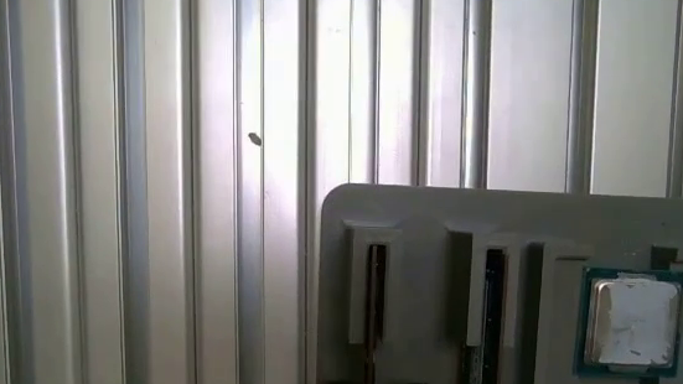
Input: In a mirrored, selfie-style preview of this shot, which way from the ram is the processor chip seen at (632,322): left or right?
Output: left
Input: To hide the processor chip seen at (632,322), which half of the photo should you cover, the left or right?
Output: right
